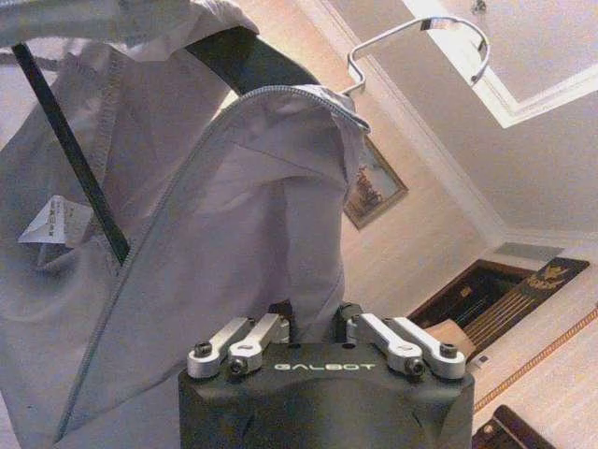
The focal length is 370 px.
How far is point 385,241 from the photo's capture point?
3.587 m

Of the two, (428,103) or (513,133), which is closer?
(513,133)

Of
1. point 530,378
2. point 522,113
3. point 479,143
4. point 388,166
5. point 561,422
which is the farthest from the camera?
point 388,166

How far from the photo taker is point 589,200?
2.365 metres

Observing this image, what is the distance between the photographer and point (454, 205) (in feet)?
11.768

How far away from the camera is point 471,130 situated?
2.956 m

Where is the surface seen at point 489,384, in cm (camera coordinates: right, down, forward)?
(112.3, 90.9, 209.1)

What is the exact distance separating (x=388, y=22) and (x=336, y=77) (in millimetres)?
767

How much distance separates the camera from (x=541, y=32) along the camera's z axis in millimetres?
1977

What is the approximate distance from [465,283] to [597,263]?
1214 millimetres

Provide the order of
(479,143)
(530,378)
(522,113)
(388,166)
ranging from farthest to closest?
1. (388,166)
2. (479,143)
3. (522,113)
4. (530,378)

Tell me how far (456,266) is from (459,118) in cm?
144.5

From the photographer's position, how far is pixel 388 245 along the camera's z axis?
141.28 inches

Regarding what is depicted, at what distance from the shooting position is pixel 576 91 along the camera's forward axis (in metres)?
1.939

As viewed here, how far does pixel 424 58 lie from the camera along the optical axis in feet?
9.224

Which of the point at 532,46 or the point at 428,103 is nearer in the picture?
the point at 532,46

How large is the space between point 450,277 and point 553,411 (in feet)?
6.506

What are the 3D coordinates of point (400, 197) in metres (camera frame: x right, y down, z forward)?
(1.034, -0.287, 3.574)

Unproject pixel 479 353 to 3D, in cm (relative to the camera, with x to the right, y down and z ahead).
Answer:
(122.1, 82.9, 239.2)

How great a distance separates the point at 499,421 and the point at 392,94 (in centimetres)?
285.8

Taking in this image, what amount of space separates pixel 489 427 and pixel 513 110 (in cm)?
201.1

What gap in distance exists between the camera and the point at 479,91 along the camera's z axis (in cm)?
245.3
